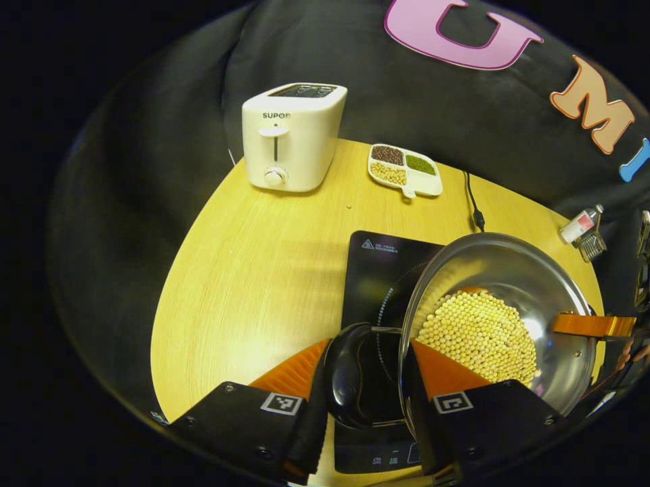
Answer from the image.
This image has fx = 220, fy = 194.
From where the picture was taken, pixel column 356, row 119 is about 0.395 metres away.
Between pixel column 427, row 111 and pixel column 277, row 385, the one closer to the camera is pixel column 277, row 385.
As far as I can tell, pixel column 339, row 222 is 0.299 metres from the camera.
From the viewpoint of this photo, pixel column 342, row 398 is 0.084 metres away.
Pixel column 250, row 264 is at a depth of 0.242 metres.
